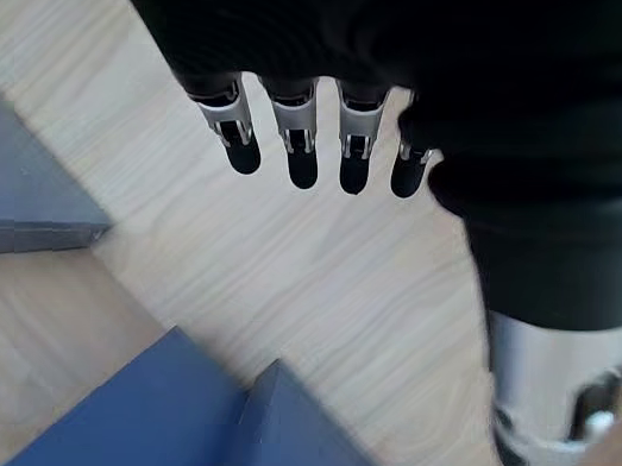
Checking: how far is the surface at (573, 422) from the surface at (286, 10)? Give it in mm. 99 millimetres
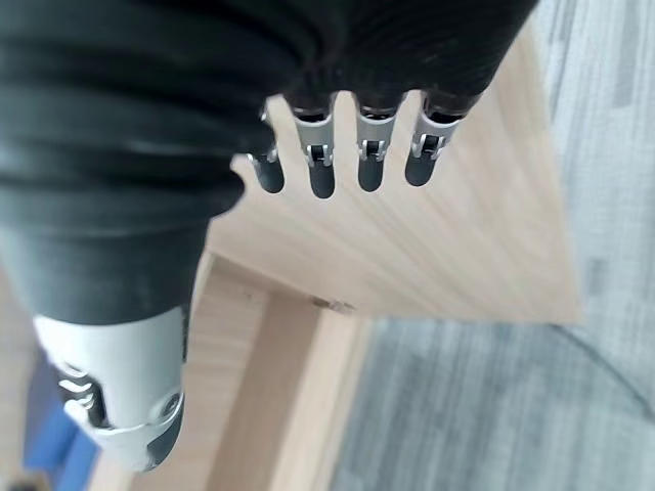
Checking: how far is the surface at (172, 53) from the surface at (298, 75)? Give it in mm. 29 millimetres
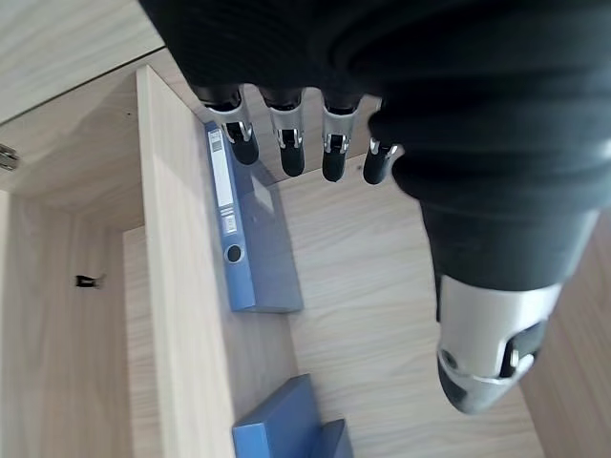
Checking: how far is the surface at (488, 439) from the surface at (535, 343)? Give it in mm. 554 millimetres
